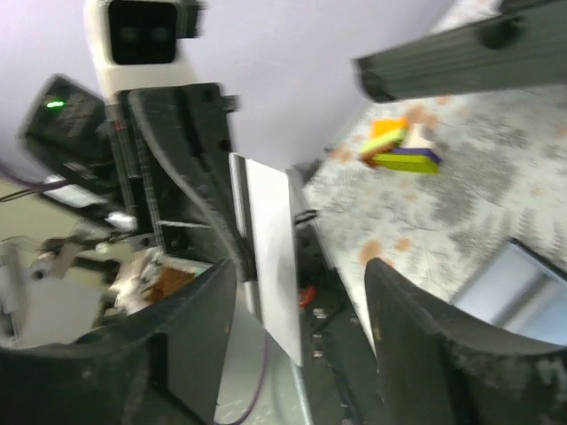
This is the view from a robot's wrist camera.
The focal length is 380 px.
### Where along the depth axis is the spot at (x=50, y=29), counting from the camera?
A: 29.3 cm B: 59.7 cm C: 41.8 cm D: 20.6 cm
B: 59.7 cm

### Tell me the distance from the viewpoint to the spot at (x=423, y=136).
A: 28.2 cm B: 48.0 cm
B: 48.0 cm

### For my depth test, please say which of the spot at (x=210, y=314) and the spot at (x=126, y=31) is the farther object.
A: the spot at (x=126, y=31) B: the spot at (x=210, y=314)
A: the spot at (x=126, y=31)

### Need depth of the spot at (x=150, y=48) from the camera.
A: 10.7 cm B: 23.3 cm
B: 23.3 cm

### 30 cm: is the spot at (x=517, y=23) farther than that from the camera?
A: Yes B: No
B: No

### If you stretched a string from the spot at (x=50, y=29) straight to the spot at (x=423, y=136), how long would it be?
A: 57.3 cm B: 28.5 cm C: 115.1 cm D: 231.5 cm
A: 57.3 cm

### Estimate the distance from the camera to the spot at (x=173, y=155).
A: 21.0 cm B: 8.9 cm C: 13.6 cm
A: 21.0 cm

